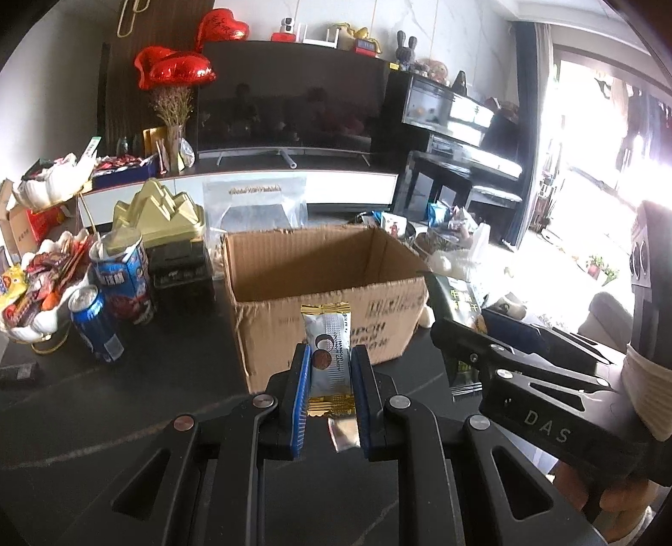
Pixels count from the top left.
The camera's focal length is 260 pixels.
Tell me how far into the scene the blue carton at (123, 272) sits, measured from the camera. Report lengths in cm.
28.2 cm
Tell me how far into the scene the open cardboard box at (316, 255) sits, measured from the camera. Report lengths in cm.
39.0 cm
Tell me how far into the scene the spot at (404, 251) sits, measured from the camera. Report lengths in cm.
35.5 cm
